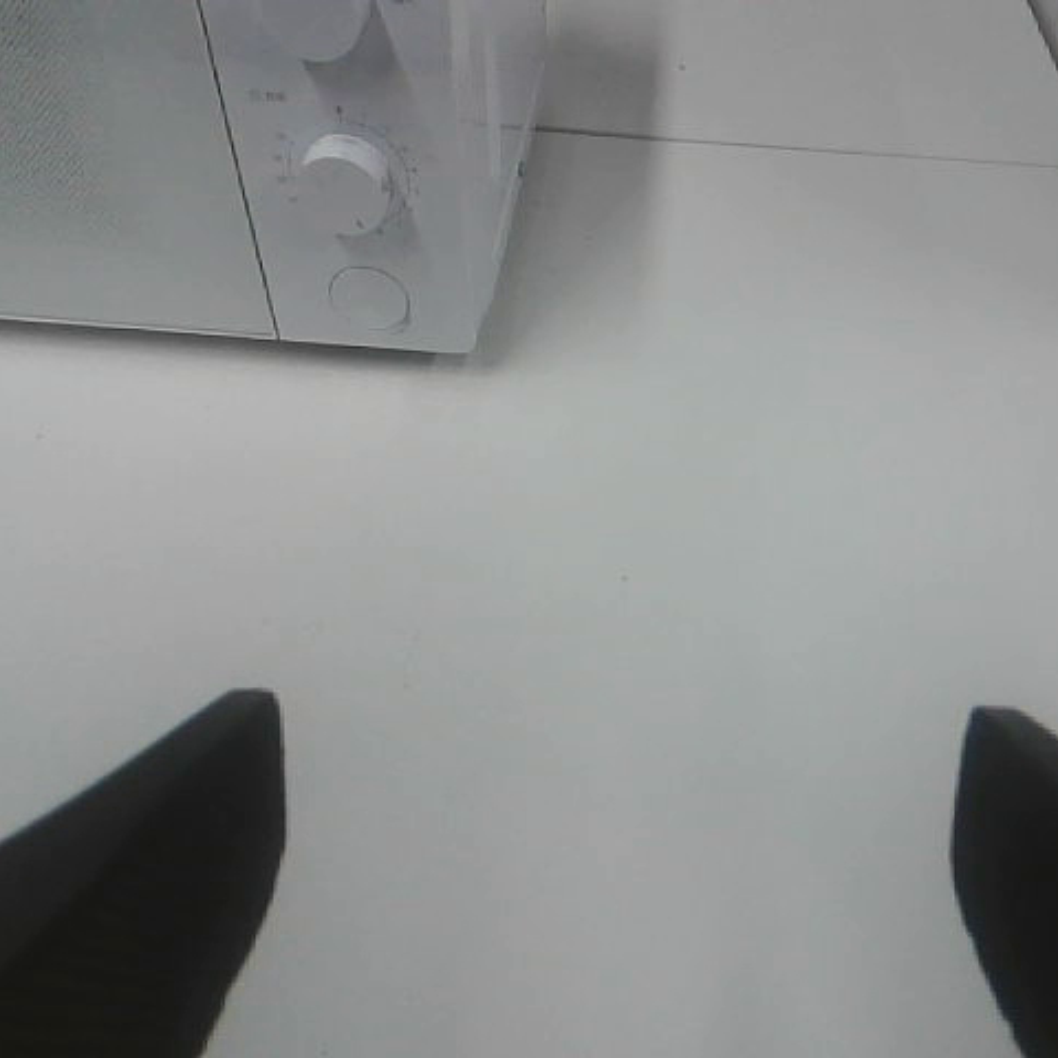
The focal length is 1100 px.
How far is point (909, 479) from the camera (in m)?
0.490
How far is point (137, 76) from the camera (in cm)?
42.8
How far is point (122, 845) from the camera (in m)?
0.082
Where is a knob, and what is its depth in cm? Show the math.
Pixel: (347, 177)
Edges: (346, 135), (346, 234)
Size in the image = 234 − 135 = 99 px
Actual size ≈ 3.9 cm
Distance = focal length × actual size ÷ size in the image = 1100 × 3.9 ÷ 99 = 43.3 cm
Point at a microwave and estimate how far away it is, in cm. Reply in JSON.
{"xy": [283, 170], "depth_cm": 45.4}
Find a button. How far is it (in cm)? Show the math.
Pixel: (371, 298)
Edges: (331, 298), (408, 298)
Size in the image = 408 − 331 = 77 px
Actual size ≈ 3.5 cm
Distance = focal length × actual size ÷ size in the image = 1100 × 3.5 ÷ 77 = 50.0 cm
